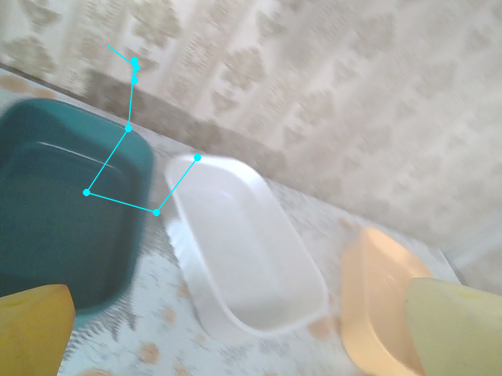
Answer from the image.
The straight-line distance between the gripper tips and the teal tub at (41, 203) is 13.2 inches.
